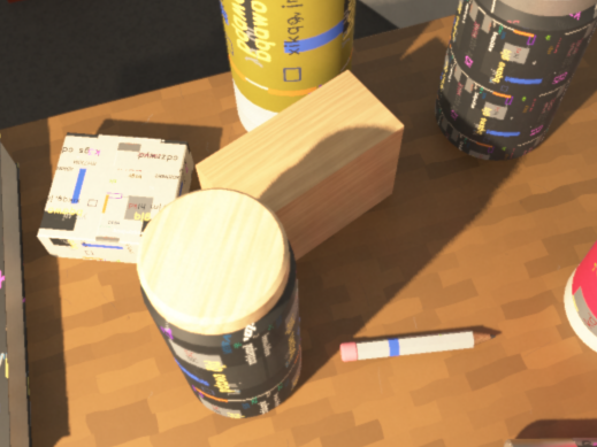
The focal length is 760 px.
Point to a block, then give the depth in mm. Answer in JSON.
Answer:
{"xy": [314, 161], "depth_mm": 410}

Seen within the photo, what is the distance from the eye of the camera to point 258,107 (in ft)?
1.545

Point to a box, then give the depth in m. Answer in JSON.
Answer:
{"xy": [111, 193], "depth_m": 0.456}

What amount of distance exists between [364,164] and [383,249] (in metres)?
0.067

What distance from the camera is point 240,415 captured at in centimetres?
40.9

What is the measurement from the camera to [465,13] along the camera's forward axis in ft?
1.346

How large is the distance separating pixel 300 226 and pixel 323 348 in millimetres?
72

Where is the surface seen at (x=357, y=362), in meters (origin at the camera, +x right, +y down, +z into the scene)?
(0.034, 0.080, 0.434)

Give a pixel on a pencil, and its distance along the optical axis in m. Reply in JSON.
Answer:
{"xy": [412, 345], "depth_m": 0.428}

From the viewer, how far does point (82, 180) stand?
461 mm

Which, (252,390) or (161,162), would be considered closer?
(252,390)

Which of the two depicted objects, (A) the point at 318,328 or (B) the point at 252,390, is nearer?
(B) the point at 252,390

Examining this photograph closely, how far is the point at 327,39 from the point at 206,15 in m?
1.431

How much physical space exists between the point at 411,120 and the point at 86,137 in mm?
211

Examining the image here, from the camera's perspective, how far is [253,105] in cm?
47.2

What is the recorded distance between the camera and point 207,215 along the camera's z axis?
0.311 metres

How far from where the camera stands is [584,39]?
0.399m

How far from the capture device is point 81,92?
1681 mm

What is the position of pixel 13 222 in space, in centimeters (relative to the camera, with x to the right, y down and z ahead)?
(-17.4, -0.1, 46.9)
